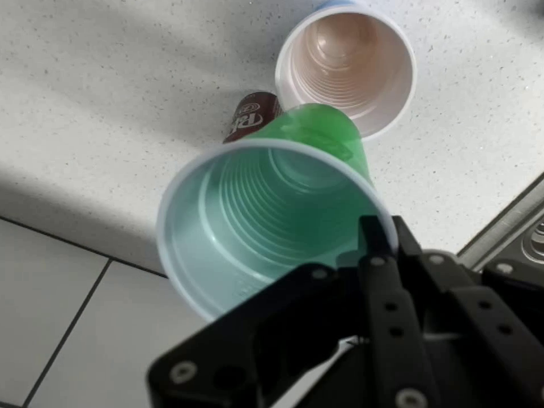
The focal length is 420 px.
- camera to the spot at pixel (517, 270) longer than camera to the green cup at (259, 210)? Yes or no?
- No
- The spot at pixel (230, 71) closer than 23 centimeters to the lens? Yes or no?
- No
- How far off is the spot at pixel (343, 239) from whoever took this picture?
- 20.4 centimeters
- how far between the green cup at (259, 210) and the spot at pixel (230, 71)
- 23.7 centimeters
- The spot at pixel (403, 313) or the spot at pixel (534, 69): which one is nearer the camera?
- The spot at pixel (403, 313)
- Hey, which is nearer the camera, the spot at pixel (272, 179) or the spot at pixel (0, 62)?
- The spot at pixel (272, 179)
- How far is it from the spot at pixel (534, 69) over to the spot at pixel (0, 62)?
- 51.8 centimeters
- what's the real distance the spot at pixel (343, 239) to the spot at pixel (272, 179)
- 5.5 centimeters
